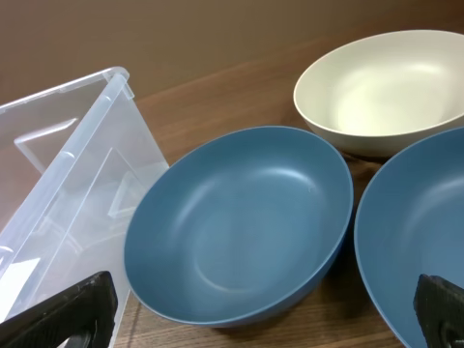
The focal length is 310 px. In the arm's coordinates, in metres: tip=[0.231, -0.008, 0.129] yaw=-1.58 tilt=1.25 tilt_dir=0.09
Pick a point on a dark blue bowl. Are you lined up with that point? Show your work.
Dark blue bowl: pixel (237, 227)
Going straight down, the gripper lands: below the picture
Offset right in the picture ≈ -0.078 m
Offset up in the picture ≈ 0.138 m
Picture right, in the arm's axes = (cos(yaw), sin(yaw)) = (cos(-1.58), sin(-1.58)) = (-0.009, -1.000)
Picture up, in the arm's axes = (-sin(yaw), cos(yaw)) = (1.000, -0.009)
Move = offset right * picture right + offset up * picture up = -0.078 * (-0.009, -1.000) + 0.138 * (1.000, -0.009) = (0.139, 0.077) m
Goal = tip + move = (0.231, -0.008) + (0.139, 0.077) = (0.370, 0.069) m
Distance to move = sqrt(0.139^2 + 0.077^2) = 0.159 m
Lined up (within 0.02 m)? 0.159 >= 0.02, so no
